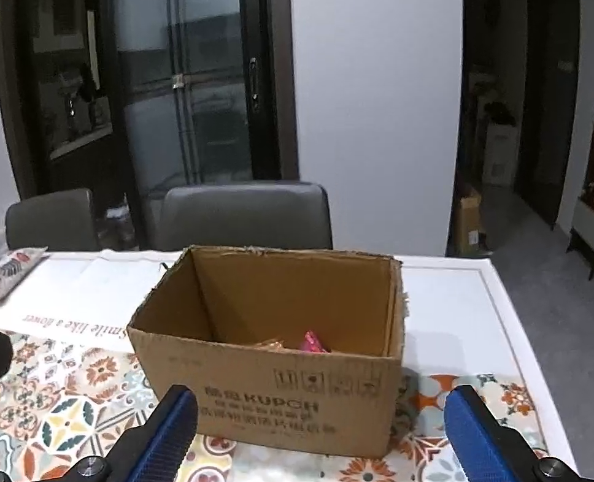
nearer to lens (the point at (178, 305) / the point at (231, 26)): The point at (178, 305)
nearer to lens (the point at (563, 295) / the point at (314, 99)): The point at (314, 99)
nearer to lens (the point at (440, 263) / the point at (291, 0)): The point at (440, 263)
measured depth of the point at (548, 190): 2.45 m
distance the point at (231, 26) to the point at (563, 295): 2.06 m
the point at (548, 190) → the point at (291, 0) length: 2.39 m
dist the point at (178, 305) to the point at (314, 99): 1.09 m
